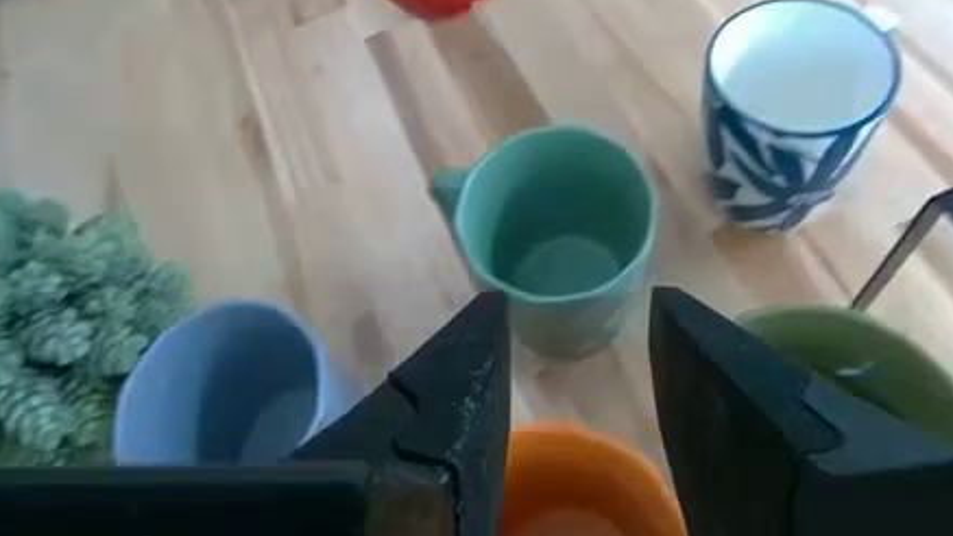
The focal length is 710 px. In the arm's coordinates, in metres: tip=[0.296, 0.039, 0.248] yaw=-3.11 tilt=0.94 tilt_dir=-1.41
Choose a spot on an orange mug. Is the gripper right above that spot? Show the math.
Orange mug: at (594, 532)
Going straight down, the gripper lands at: (622, 486)
Error right in the picture ≈ -0.014 m
Error up in the picture ≈ -0.005 m
Picture right, in the arm's axes = (cos(yaw), sin(yaw)) = (cos(-3.11), sin(-3.11)) = (-1.000, -0.032)
Picture up, in the arm's axes = (-sin(yaw), cos(yaw)) = (0.032, -1.000)
Move = error right × picture right + error up × picture up = -0.014 × (-1.000, -0.032) + (-0.005) × (0.032, -1.000) = (0.014, 0.005) m
Target = tip + move = (0.296, 0.039) + (0.014, 0.005) = (0.310, 0.044) m
Distance to move = √(0.014² + 0.005²) = 0.015 m
Lined up (within 0.02 m)? 0.015 < 0.02, so yes
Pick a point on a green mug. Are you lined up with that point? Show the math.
Green mug: at (831, 338)
Going straight down, the gripper lands at: (622, 486)
Error right in the picture ≈ 0.076 m
Error up in the picture ≈ 0.048 m
Picture right, in the arm's axes = (cos(yaw), sin(yaw)) = (cos(-3.11), sin(-3.11)) = (-1.000, -0.032)
Picture up, in the arm's axes = (-sin(yaw), cos(yaw)) = (0.032, -1.000)
Move = error right × picture right + error up × picture up = 0.076 × (-1.000, -0.032) + 0.048 × (0.032, -1.000) = (-0.074, -0.050) m
Target = tip + move = (0.296, 0.039) + (-0.074, -0.050) = (0.222, -0.011) m
Distance to move = √((-0.074)² + (-0.050)²) = 0.089 m
Lined up (within 0.02 m)? 0.089 ≥ 0.02, so no
